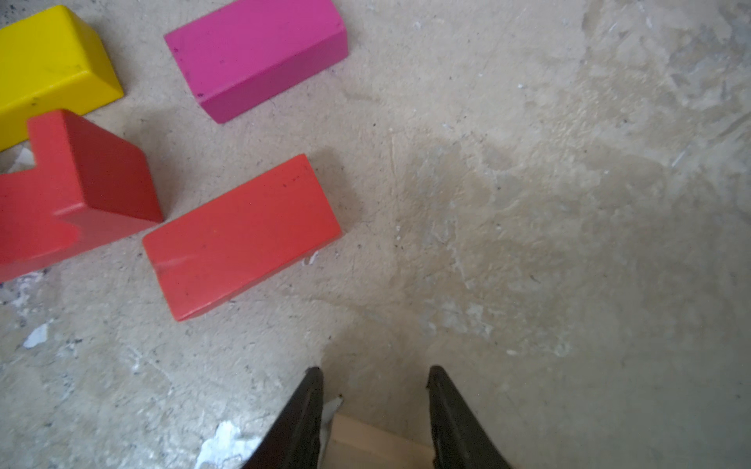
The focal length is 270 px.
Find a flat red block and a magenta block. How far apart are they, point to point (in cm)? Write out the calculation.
Flat red block: at (243, 235), depth ≈ 8.9 cm
Magenta block: at (260, 57), depth ≈ 9.6 cm
Gap across the image ≈ 6.1 cm
Depth gap = 9.6 - 8.9 = 0.7 cm
Straight-line distance = √(gap across the image² + depth gap²) = √(6.1² + 0.7²) = 6.1 cm
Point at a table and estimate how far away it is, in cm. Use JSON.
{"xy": [569, 203], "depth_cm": 11.3}
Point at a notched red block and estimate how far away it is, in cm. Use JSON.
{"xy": [81, 190], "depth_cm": 7.6}
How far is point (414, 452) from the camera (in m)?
0.097
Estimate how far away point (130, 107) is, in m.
0.107
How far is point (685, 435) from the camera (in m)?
0.105
